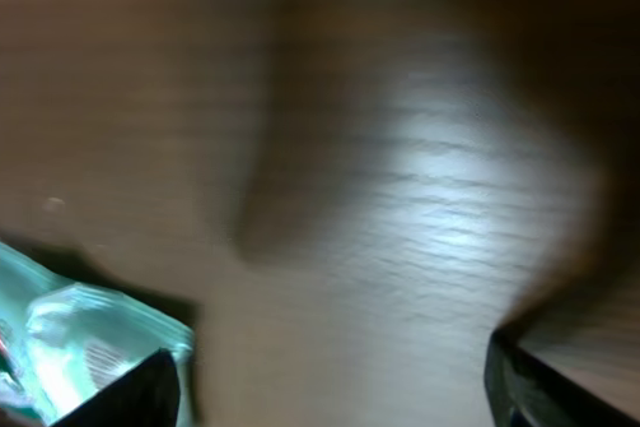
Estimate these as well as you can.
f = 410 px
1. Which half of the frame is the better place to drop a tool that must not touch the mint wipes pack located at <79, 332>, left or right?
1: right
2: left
1
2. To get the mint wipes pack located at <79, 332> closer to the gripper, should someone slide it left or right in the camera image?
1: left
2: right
2
